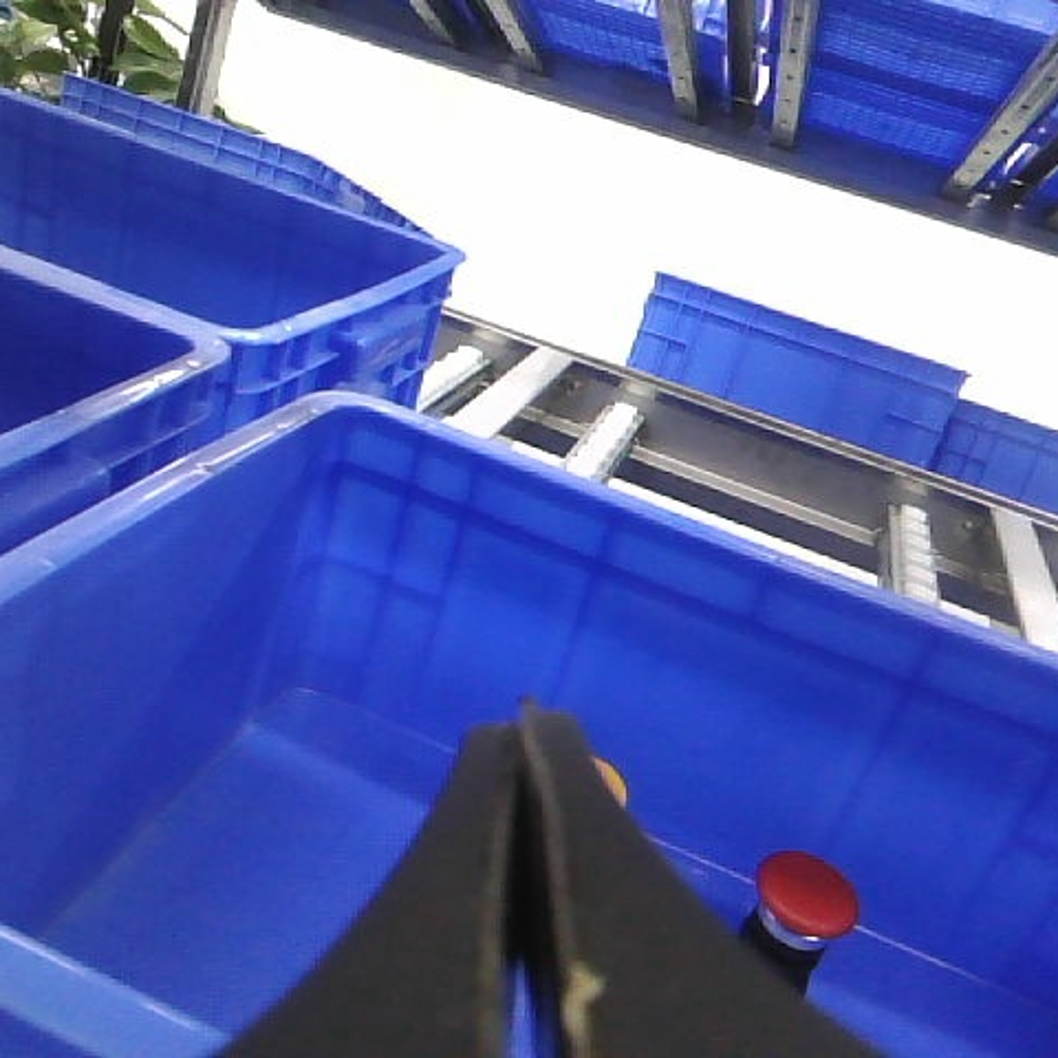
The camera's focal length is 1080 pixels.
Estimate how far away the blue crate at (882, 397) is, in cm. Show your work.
Physical span ≈ 42.3 cm
Opposite edges: (644, 319), (947, 420)
Span in the image = sqrt((947 - 644)^2 + (420 - 319)^2) = 319 px
Distance from the camera = focal length * physical span / span in the image = 1080 * 42.3 / 319 = 143.2 cm
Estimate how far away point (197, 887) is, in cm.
42.4
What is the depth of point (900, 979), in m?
0.481
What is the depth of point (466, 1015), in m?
0.065
